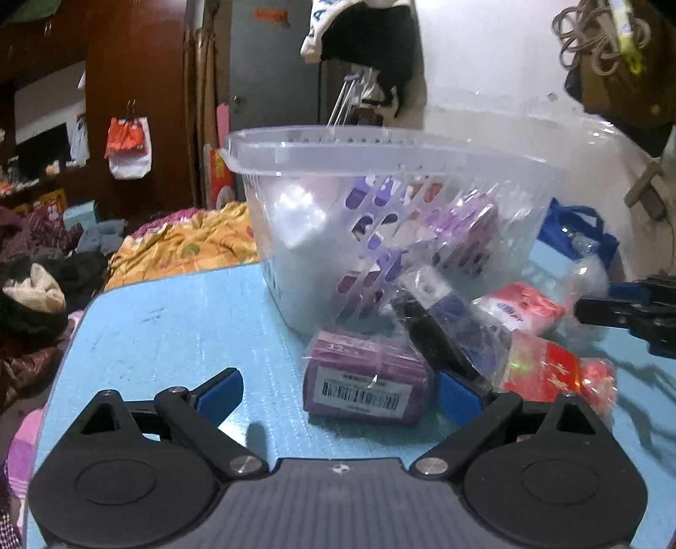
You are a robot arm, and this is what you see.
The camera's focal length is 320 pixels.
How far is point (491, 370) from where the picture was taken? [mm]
138 millimeters
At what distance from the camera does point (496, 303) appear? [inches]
7.4 inches
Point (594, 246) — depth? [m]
0.503 meters
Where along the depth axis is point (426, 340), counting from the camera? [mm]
152 millimeters
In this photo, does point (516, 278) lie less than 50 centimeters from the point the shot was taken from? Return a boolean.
True
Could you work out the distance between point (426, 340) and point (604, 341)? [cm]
20.8 centimeters
